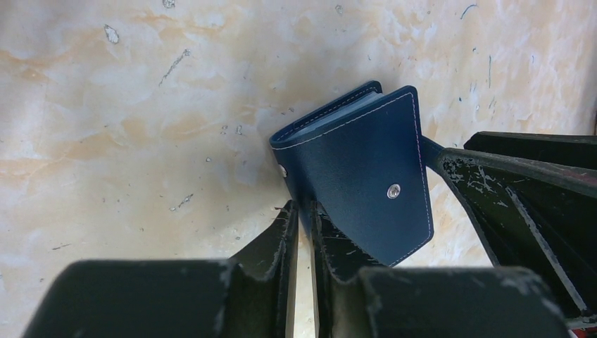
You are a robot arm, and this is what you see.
What's nearer the camera in this picture, the spot at pixel column 353, row 47 or the spot at pixel column 43, row 110?
Answer: That would be the spot at pixel column 43, row 110.
I need the actual distance from the spot at pixel column 579, row 96 to the spot at pixel column 364, row 124, not the on-screen one. Answer in centimetres. Roughly is fine.
Answer: About 34 centimetres, straight-line.
please estimate depth for the spot at pixel column 443, row 22
Answer in centimetres. Roughly is fine.
Answer: Approximately 19 centimetres.
Depth to the spot at pixel column 136, row 193, please. Answer in centimetres. Roughly is fine.
Answer: The depth is 12 centimetres.
7 centimetres — is the spot at pixel column 364, row 124 closer than that to the camera?
Answer: No
I'd like to know which is nearer the camera: the spot at pixel column 579, row 96 or the spot at pixel column 82, row 17.
Answer: It looks like the spot at pixel column 82, row 17 is nearer.
Distance, the spot at pixel column 443, row 22 to the spot at pixel column 353, row 47? Answer in centimetres. Roughly is fine.
Answer: 8 centimetres or so.
